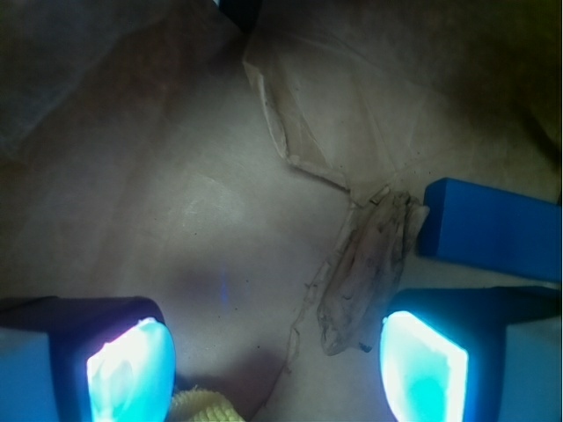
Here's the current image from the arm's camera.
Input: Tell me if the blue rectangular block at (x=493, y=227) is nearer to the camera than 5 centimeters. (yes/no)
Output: no
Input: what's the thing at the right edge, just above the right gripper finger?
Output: It's a plain blue rectangular block.
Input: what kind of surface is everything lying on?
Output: Creased, brownish paper-like sheet
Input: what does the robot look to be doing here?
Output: The open gripper seems to be hovering over the surface, possibly about to pick something up.
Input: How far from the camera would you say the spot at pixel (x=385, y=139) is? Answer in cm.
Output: 11.5 centimeters
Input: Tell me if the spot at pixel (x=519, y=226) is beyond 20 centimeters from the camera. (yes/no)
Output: no
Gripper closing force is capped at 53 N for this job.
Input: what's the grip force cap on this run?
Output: 53 N
